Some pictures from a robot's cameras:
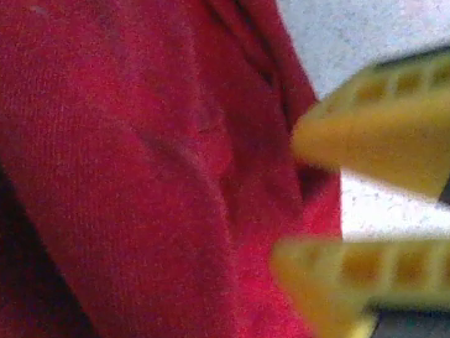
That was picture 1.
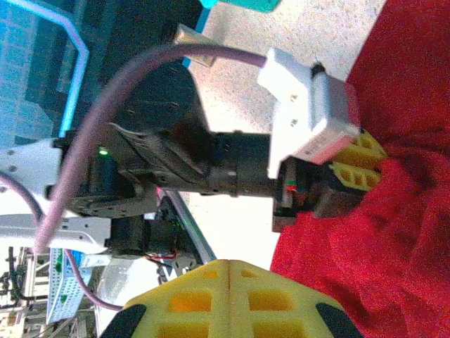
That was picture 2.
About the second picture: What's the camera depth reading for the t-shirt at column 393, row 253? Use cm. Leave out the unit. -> 19
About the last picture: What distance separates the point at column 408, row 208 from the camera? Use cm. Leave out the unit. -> 20
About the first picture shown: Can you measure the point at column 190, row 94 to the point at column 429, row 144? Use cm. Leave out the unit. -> 9
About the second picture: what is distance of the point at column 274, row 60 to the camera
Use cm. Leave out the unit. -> 17
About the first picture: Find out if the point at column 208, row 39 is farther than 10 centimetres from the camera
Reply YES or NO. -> YES.
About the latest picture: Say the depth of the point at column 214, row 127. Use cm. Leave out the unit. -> 50
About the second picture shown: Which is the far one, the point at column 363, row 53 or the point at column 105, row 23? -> point at column 105, row 23
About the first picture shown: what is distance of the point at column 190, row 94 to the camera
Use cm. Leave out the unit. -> 19
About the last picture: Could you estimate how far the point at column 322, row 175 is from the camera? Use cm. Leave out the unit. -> 20
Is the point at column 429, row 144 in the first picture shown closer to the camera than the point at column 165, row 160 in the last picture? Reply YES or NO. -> YES.
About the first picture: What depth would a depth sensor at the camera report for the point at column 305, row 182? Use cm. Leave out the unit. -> 24
